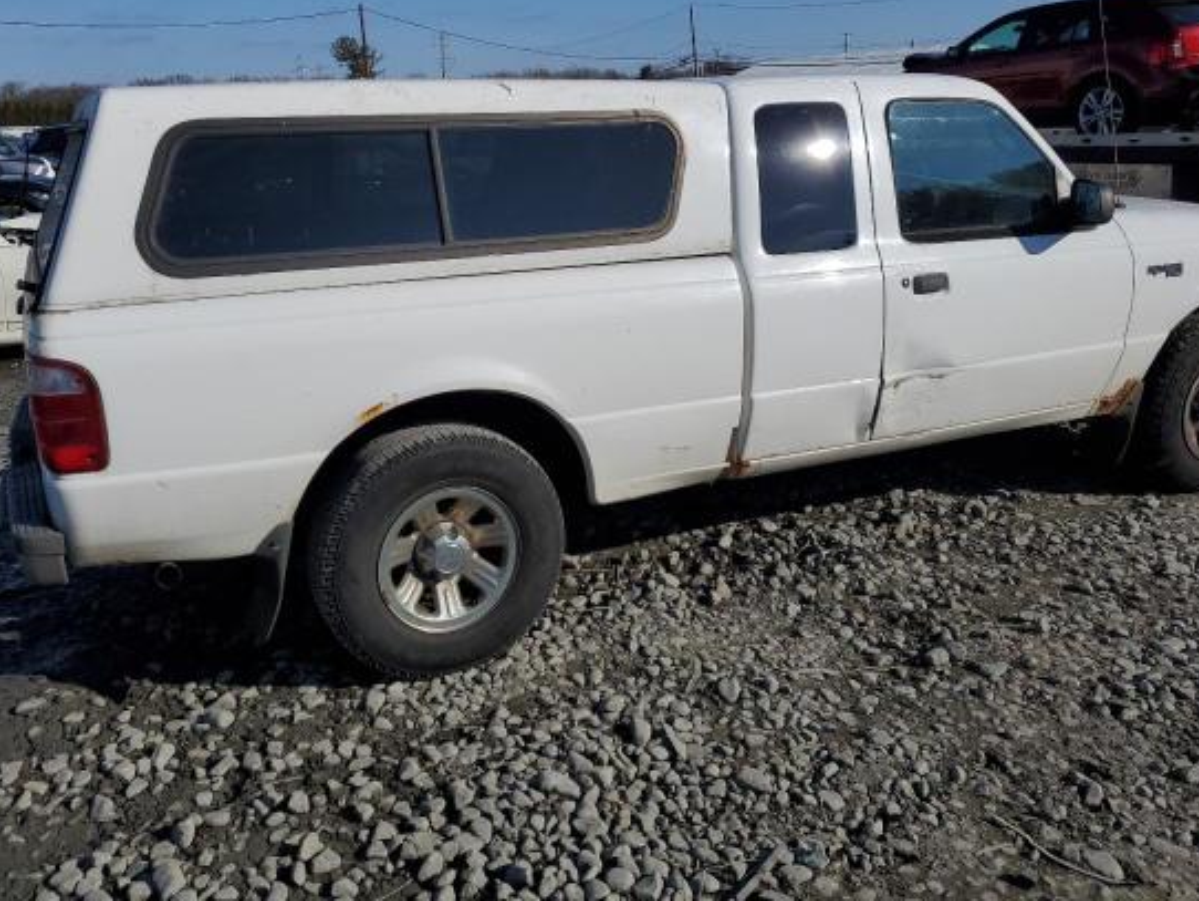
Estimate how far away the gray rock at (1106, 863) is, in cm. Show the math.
Endpoints: (1084, 851), (1124, 878)
Physical span: about 11.6 cm
Apparent span = sqrt((1124 - 1084)^2 + (878 - 851)^2) = 48 px
Focal length: about 1120 px
Depth = focal length * physical span / apparent span = 1120 * 11.6 / 48 = 270.7 cm
